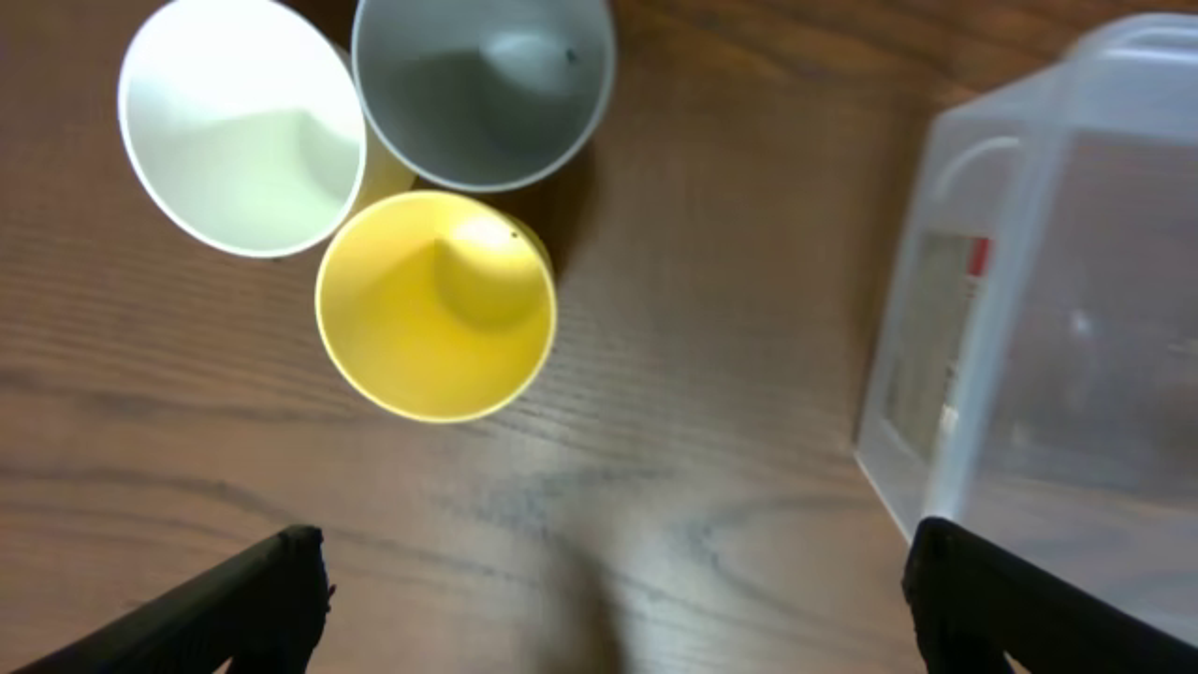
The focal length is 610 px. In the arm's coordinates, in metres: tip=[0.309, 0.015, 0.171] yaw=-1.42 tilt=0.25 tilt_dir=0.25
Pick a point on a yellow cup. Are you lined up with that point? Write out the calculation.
Yellow cup: pixel (435, 281)
Spot straight below the gripper: (612, 326)
Gap right in the picture: about -0.081 m
Gap up in the picture: about 0.020 m
Picture right, in the arm's axes = (cos(yaw), sin(yaw)) = (cos(-1.42), sin(-1.42)) = (0.150, -0.989)
Picture up, in the arm's axes = (-sin(yaw), cos(yaw)) = (0.989, 0.150)
Move = gap right * picture right + gap up * picture up = -0.081 * (0.150, -0.989) + 0.020 * (0.989, 0.150) = (0.008, 0.083) m
New position = tip + move = (0.309, 0.015) + (0.008, 0.083) = (0.317, 0.098) m
Distance to move = sqrt(0.008^2 + 0.083^2) = 0.083 m
Lined up (within 0.02 m)? 0.083 >= 0.02, so no
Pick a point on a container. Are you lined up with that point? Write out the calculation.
Container: pixel (1030, 433)
Spot straight below the gripper: (612, 326)
Gap right in the picture: about 0.196 m
Gap up in the picture: about -0.048 m
Picture right, in the arm's axes = (cos(yaw), sin(yaw)) = (cos(-1.42), sin(-1.42)) = (0.150, -0.989)
Picture up, in the arm's axes = (-sin(yaw), cos(yaw)) = (0.989, 0.150)
Move = gap right * picture right + gap up * picture up = 0.196 * (0.150, -0.989) + (-0.048) * (0.989, 0.150) = (-0.018, -0.201) m
New position = tip + move = (0.309, 0.015) + (-0.018, -0.201) = (0.291, -0.186) m
Distance to move = sqrt((-0.018)^2 + (-0.201)^2) = 0.202 m
Lined up (within 0.02 m)? 0.202 >= 0.02, so no
